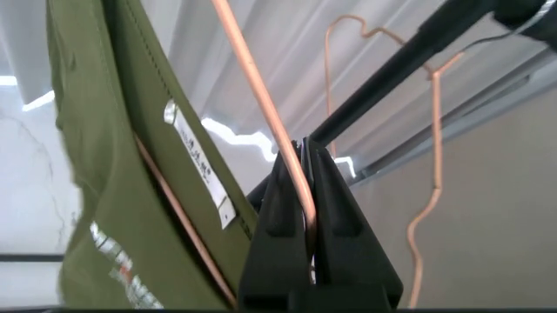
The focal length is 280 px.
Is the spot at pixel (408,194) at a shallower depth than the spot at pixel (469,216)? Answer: no
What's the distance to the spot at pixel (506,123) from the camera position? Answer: 102.3 cm
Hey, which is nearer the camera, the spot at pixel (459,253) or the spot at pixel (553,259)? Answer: the spot at pixel (553,259)
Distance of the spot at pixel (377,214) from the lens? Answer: 136.6 cm
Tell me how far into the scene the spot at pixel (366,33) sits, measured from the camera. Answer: 98.4 cm
